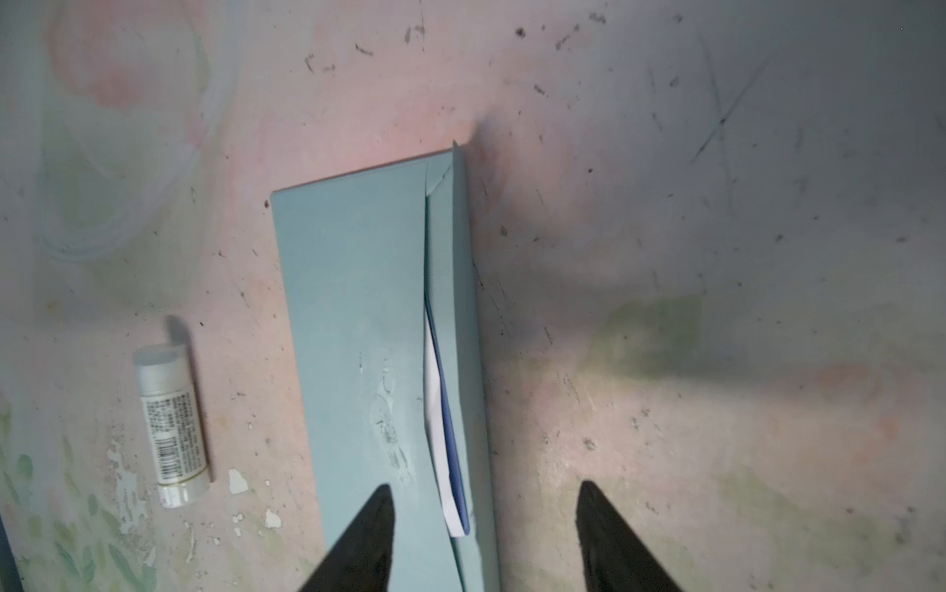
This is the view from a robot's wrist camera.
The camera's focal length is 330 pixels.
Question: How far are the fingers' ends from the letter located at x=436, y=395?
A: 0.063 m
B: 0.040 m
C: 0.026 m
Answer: A

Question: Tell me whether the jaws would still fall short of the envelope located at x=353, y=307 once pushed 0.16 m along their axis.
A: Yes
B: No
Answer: B

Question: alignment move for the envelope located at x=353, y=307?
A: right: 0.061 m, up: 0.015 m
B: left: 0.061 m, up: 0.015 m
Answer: B

